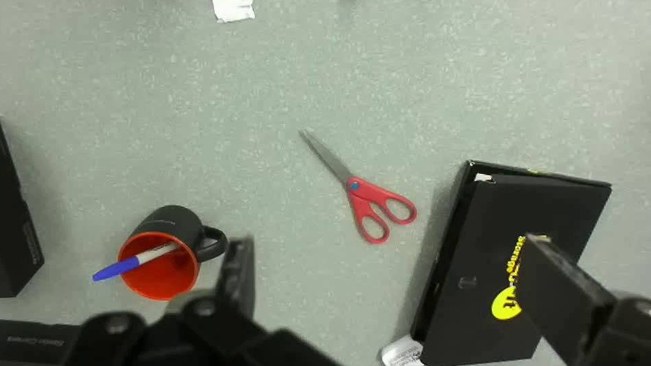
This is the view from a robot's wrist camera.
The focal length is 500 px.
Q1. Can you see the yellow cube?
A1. Nope

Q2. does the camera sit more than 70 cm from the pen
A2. Nope

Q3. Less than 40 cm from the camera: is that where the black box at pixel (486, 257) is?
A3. Nope

